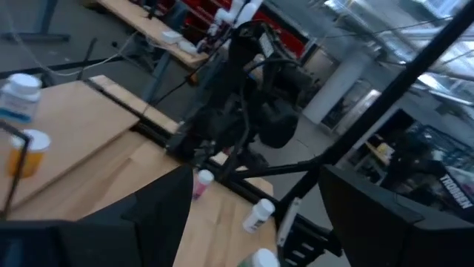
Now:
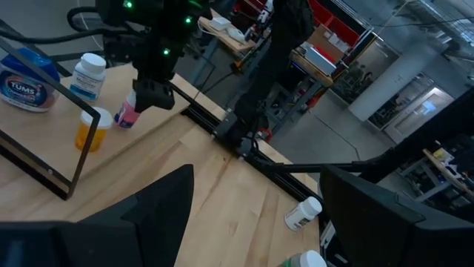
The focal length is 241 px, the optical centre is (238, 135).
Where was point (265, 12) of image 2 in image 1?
[215, 26]
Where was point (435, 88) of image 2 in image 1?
[373, 90]
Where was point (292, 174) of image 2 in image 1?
[246, 179]
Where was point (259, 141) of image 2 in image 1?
[213, 150]
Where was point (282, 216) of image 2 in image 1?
[239, 220]
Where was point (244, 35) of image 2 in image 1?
[196, 47]
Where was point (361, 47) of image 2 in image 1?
[307, 55]
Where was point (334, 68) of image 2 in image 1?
hidden
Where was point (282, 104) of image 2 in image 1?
[239, 113]
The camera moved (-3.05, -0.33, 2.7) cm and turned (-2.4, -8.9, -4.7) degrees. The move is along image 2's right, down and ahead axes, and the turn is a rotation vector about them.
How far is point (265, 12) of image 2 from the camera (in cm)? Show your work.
In image 1: (215, 26)
Lens distortion: small
With the camera's turn undone = (215, 26) rotated by (2.4, 8.9, 4.7) degrees = (262, 14)
Shift in x = 262 - 265 = -3 px, too small to triangulate
Estimated depth ≈ 221.0 cm
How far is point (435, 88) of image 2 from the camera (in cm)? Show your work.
In image 1: (373, 90)
Lens distortion: small
With the camera's turn undone = (373, 90) rotated by (2.4, 8.9, 4.7) degrees = (433, 88)
Shift in x = 433 - 435 = -2 px, too small to triangulate
Estimated depth ≈ 472.0 cm
